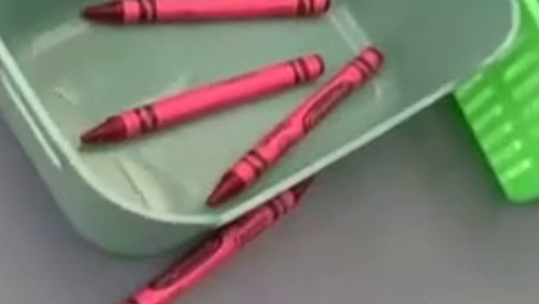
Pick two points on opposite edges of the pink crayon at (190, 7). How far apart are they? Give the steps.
Real size ≈ 9.2 cm
Edge pixels: (83, 12), (331, 2)
Size in the image = √((331 − 83)² + (12 − 2)²) = 248 px
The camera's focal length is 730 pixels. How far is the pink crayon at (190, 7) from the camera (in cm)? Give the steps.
Distance from the camera = focal length × real size ÷ size in the image = 730 × 9.2 ÷ 248 = 27.1 cm
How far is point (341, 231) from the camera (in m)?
0.25
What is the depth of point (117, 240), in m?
0.20
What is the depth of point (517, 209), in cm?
27.1
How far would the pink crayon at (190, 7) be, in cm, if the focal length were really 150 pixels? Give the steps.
Distance from the camera = focal length × real size ÷ size in the image = 150 × 9.2 ÷ 248 = 5.6 cm
